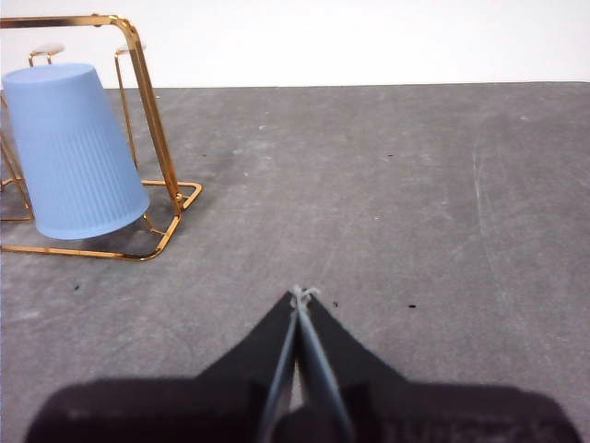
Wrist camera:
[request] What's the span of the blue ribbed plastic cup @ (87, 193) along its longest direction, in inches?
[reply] 4.6 in
